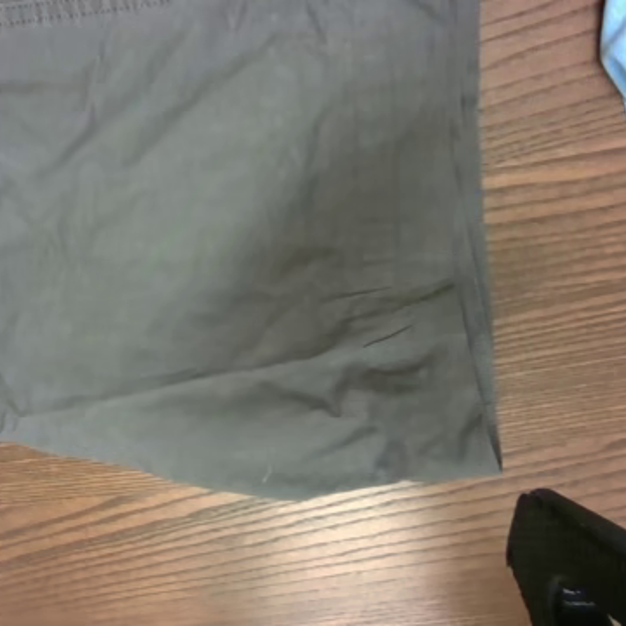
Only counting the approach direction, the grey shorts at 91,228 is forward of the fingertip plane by 244 millimetres.
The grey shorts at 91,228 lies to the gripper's left.
